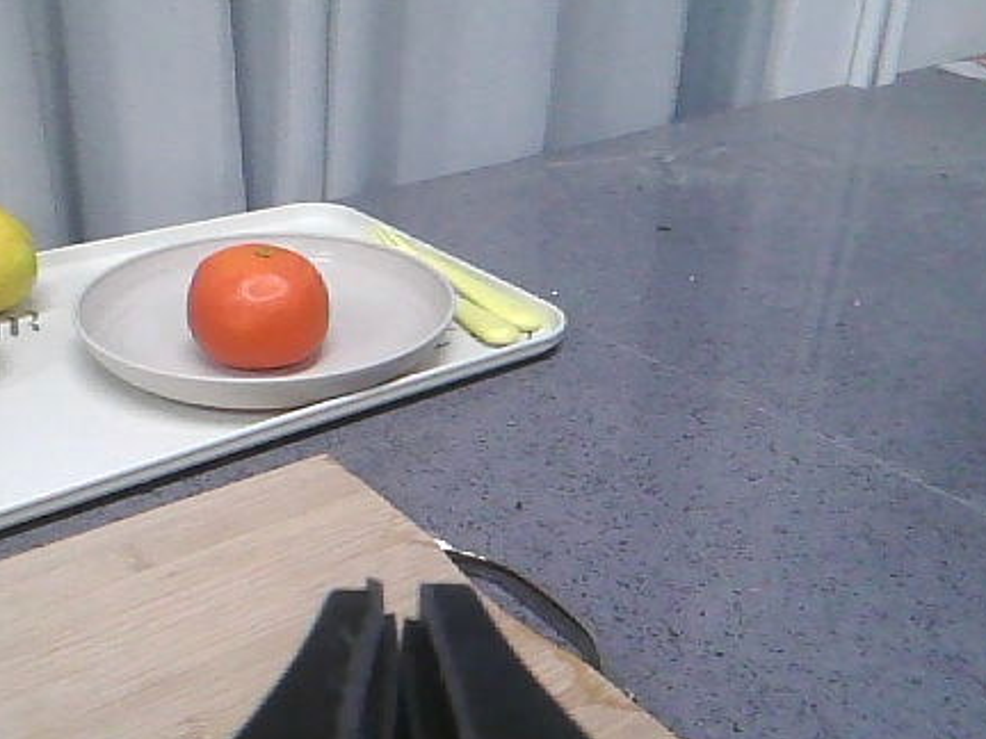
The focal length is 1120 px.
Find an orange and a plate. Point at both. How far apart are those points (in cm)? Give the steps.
Orange: at (256, 293), depth ≈ 53.2 cm
Plate: at (389, 302), depth ≈ 64.9 cm
Gap across the image ≈ 6.2 cm
Depth gap = 64.9 - 53.2 = 11.7 cm
Straight-line distance = √(gap across the image² + depth gap²) = √(6.2² + 11.7²) = 13.2 cm
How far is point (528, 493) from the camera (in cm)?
47.9
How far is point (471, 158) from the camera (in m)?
0.944
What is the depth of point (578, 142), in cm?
102.7
